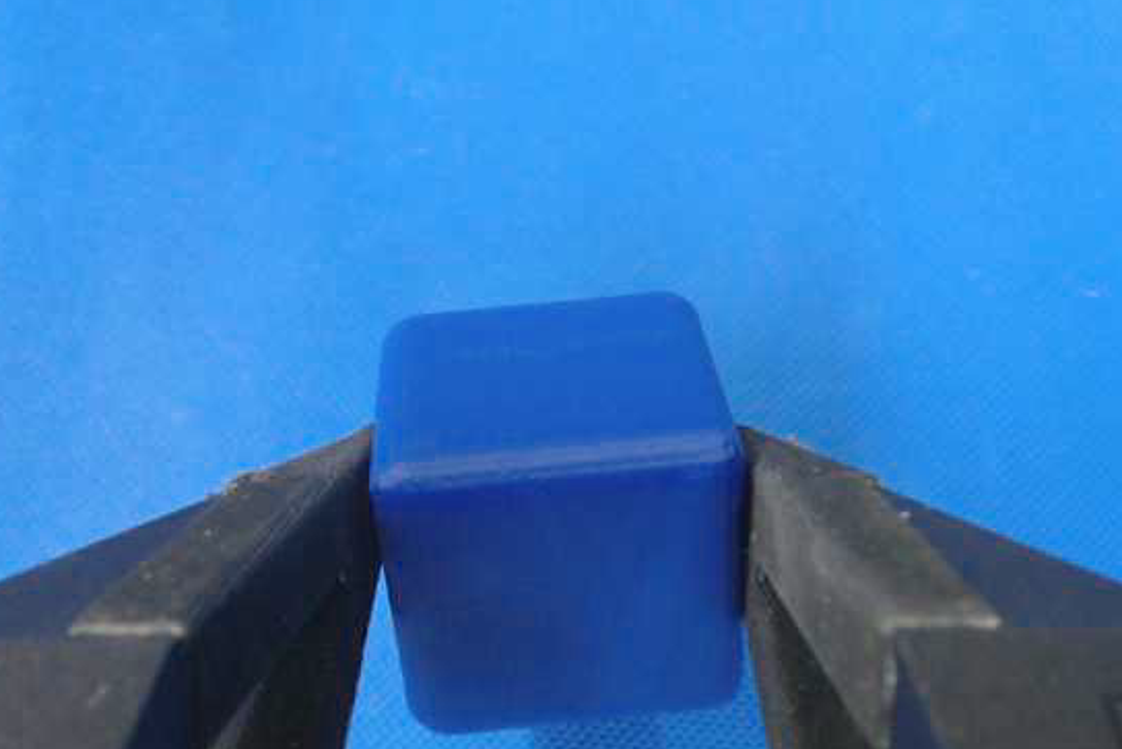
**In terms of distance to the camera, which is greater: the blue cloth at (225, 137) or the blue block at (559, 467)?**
the blue cloth

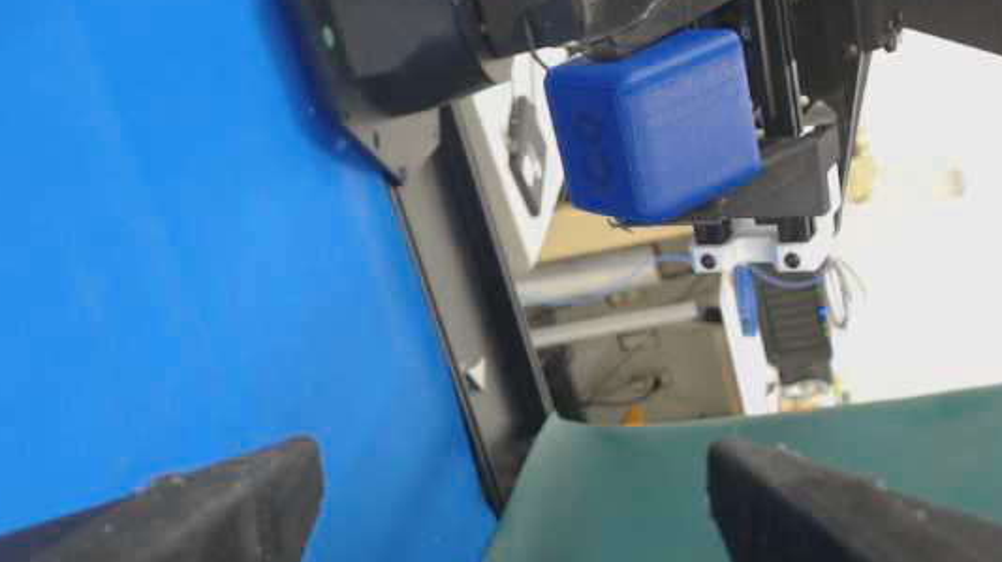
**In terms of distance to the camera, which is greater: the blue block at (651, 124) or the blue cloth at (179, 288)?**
the blue cloth

